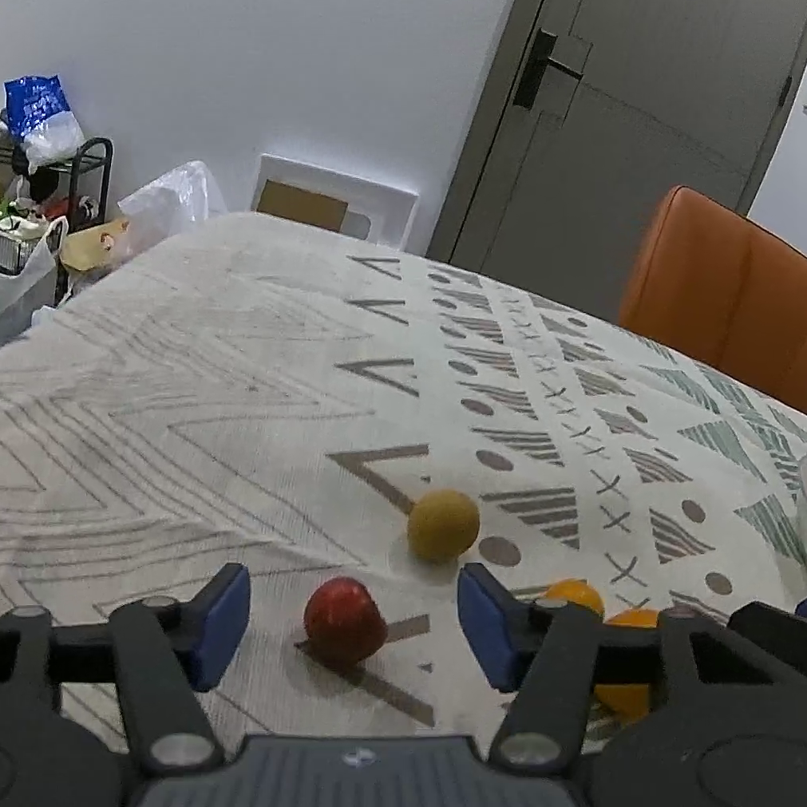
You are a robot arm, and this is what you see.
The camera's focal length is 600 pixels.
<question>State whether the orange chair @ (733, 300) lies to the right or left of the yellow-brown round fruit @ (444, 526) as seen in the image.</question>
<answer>right</answer>
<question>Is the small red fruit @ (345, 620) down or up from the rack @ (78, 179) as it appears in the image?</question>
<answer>down</answer>
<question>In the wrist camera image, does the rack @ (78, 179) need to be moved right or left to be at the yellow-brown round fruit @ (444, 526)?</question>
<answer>right</answer>
